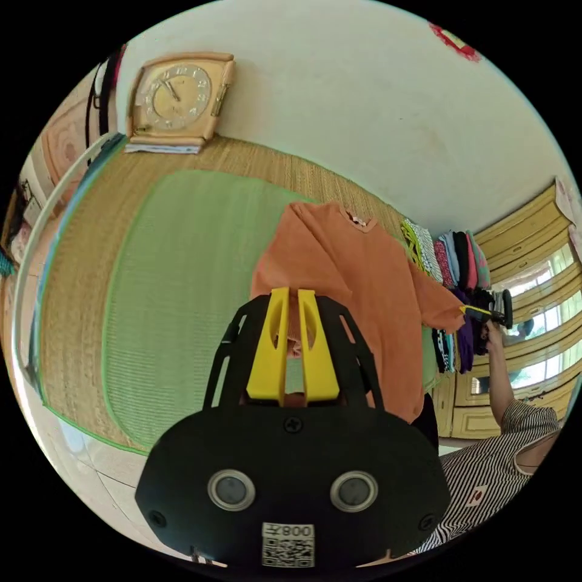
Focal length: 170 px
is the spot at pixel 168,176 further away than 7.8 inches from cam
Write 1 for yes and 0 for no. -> 1
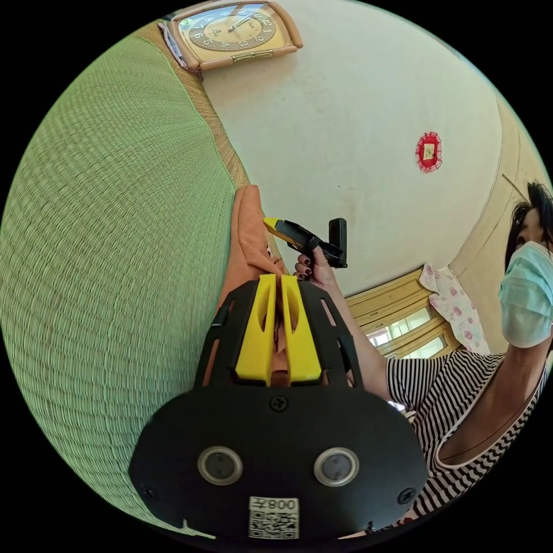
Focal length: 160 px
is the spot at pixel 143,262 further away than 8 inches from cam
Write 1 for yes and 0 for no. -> 0
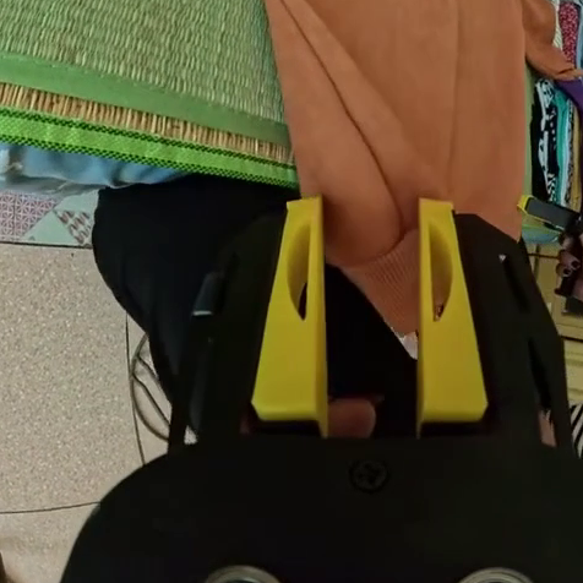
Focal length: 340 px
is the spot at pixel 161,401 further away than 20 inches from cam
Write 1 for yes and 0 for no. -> 1
